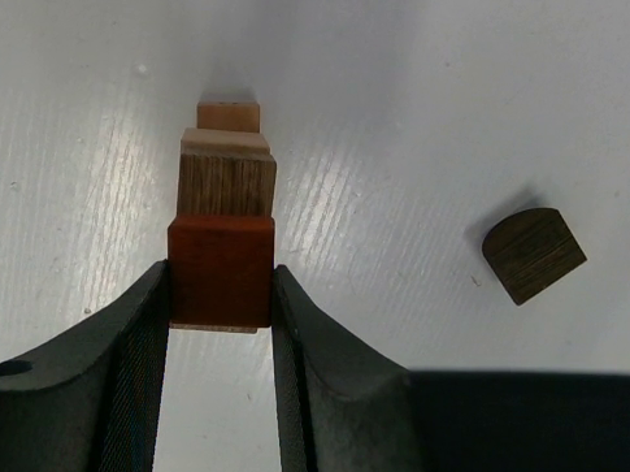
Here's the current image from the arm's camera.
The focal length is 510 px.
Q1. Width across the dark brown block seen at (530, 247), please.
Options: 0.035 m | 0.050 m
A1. 0.035 m

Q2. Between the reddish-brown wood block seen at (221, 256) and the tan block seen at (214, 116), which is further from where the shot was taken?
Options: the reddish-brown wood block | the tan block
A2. the tan block

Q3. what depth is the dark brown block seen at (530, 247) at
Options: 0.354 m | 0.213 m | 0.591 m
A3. 0.213 m

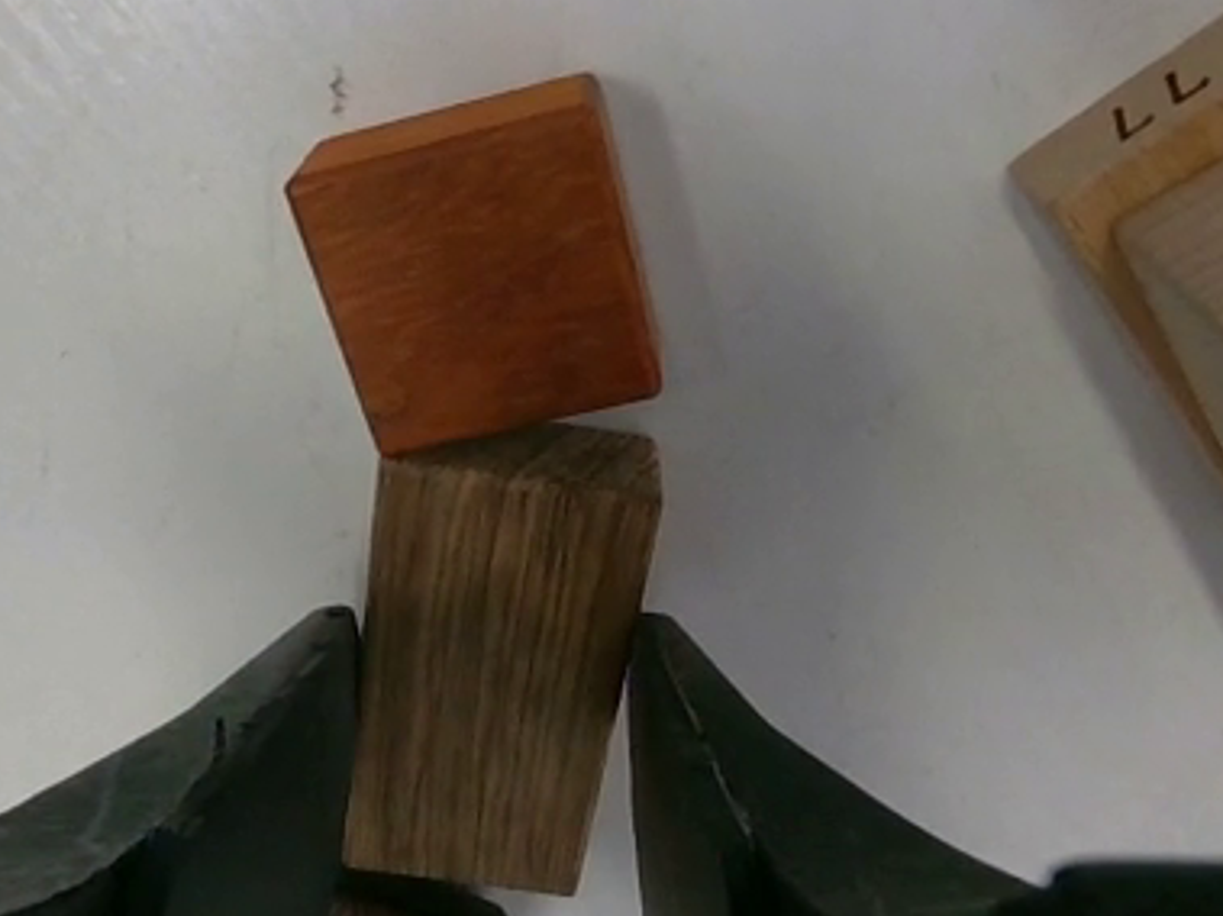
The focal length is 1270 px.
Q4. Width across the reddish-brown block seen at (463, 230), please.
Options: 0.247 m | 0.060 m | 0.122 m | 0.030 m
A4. 0.030 m

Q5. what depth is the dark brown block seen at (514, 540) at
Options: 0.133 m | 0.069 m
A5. 0.133 m

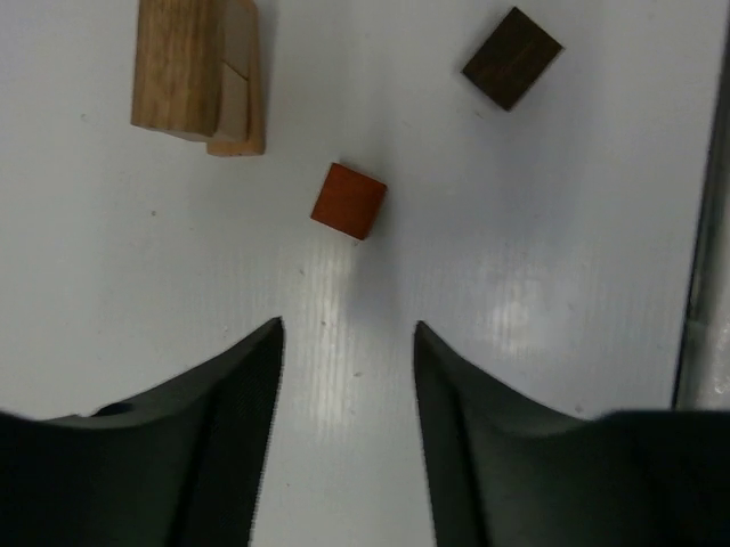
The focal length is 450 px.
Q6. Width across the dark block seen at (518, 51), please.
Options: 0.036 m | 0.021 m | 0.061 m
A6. 0.036 m

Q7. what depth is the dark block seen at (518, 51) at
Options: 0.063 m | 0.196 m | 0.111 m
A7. 0.196 m

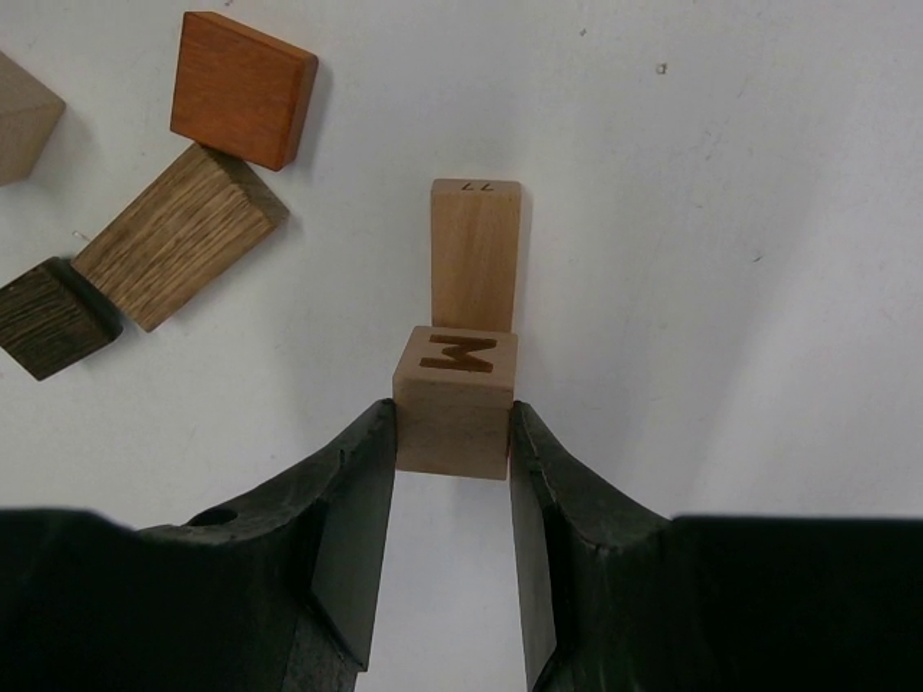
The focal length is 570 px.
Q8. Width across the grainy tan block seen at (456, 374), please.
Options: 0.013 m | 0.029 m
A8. 0.029 m

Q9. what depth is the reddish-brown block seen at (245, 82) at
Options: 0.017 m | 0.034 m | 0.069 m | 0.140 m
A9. 0.140 m

